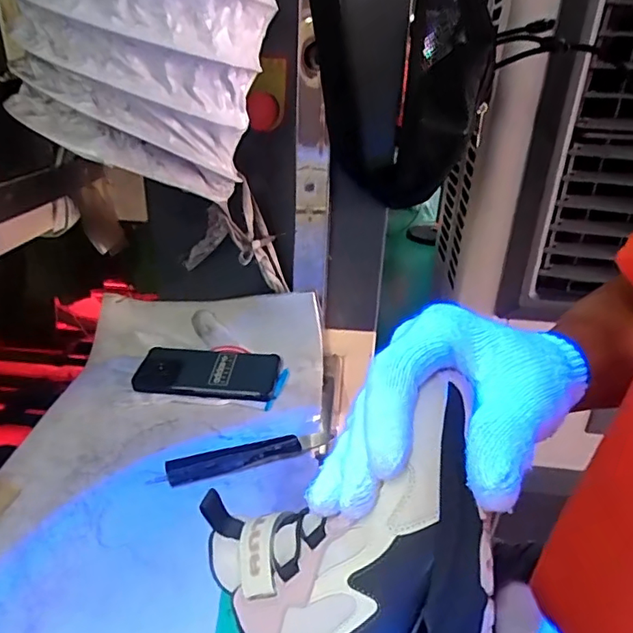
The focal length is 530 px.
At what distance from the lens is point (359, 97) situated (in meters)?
0.58

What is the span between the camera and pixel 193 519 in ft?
1.47

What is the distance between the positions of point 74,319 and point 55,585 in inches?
19.44

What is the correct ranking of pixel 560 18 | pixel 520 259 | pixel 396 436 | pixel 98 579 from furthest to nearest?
pixel 520 259 > pixel 560 18 > pixel 98 579 > pixel 396 436

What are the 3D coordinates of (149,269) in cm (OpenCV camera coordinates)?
(-24.2, -6.7, 76.4)

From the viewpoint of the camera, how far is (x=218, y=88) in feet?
1.48

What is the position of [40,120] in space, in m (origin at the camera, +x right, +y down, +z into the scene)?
(-0.222, -0.157, 0.427)

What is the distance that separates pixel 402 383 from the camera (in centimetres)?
25.2

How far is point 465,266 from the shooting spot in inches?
31.26

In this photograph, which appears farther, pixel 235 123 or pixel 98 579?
pixel 235 123

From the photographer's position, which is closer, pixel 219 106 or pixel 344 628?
pixel 344 628

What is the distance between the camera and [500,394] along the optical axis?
0.26 metres

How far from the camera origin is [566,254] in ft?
2.44

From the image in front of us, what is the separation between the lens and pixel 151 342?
67.5cm

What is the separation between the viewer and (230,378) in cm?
61.3

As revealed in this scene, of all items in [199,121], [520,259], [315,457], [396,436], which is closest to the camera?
[396,436]

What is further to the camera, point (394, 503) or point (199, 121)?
point (199, 121)

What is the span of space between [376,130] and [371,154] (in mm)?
26

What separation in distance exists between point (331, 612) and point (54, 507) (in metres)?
0.30

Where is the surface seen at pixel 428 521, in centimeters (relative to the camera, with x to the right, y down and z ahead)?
(5.1, 9.5, 24.3)

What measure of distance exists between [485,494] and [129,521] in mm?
335

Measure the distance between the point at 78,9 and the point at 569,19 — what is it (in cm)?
52.4

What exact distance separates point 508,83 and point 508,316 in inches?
12.16
